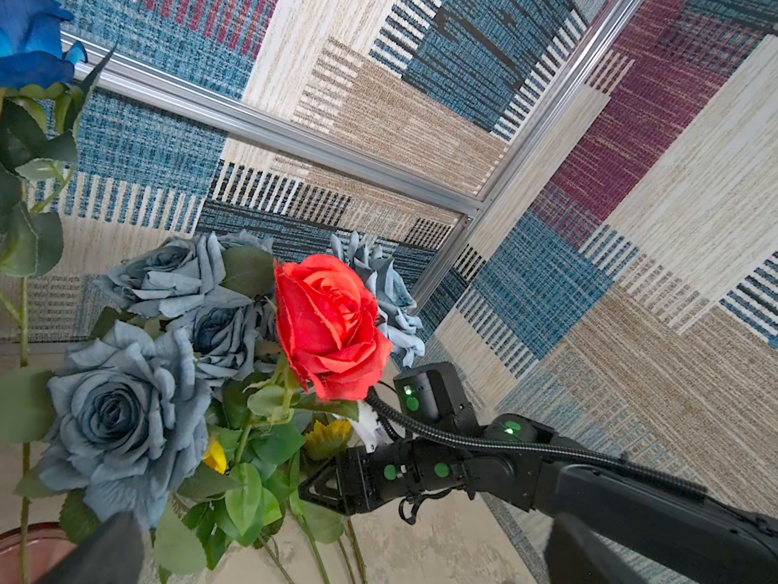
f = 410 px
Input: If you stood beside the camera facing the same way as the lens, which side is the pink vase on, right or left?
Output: left
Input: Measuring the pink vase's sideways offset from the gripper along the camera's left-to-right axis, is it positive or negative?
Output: negative
